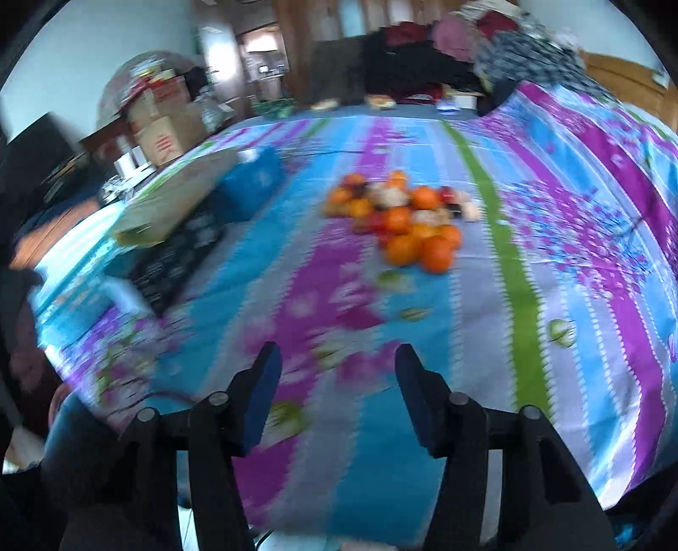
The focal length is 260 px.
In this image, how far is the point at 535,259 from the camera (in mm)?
279

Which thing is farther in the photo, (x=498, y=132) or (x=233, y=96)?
(x=233, y=96)

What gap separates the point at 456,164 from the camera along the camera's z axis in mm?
495

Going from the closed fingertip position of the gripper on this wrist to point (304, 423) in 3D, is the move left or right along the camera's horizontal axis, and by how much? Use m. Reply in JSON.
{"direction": "left", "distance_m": 0.030}

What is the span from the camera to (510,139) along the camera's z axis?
62.4 cm

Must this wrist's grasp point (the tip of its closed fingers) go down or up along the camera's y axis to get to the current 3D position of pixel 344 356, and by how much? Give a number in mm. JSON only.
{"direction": "down", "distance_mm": 32}

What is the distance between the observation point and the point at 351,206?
1.246 ft

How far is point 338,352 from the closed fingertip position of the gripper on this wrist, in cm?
11.2

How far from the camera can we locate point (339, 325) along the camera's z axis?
0.259m

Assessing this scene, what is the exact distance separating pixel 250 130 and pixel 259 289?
3.197 feet

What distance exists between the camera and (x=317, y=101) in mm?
1643

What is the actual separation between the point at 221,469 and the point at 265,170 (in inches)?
19.41

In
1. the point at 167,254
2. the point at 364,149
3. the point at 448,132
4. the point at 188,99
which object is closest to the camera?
the point at 167,254

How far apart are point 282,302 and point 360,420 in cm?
15.6

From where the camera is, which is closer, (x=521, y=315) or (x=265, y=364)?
(x=265, y=364)

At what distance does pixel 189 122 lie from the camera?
4.499 ft

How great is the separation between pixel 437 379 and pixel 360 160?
55.5 cm

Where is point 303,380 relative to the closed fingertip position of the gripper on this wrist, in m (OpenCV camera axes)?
(-0.033, 0.052, 0.091)

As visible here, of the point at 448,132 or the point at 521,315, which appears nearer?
the point at 521,315

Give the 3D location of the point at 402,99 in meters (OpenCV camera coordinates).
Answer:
(0.393, -1.127, 1.292)

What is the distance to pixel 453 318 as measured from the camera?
0.244 metres

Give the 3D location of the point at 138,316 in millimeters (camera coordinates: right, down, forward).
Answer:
(-275, 47, 279)

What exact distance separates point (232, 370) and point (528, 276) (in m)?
0.356

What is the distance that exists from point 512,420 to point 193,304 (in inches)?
13.22

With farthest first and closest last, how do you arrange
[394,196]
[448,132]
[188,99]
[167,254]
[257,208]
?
[188,99] > [448,132] > [257,208] > [394,196] > [167,254]

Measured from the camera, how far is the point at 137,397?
0.675ft

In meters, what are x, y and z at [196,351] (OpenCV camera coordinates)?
(-0.156, 0.076, 0.249)
